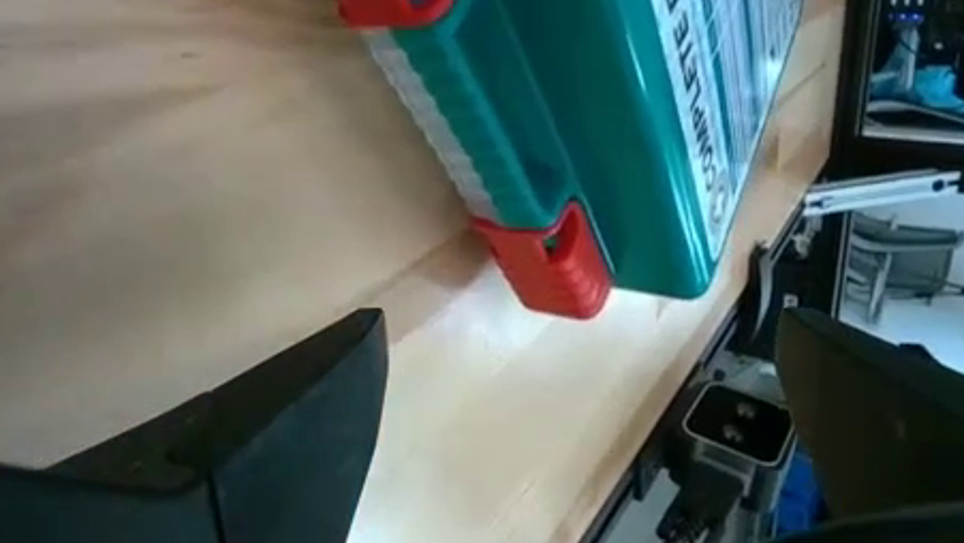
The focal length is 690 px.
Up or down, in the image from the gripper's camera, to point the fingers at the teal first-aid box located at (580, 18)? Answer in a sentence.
It has to go up to point at the teal first-aid box.

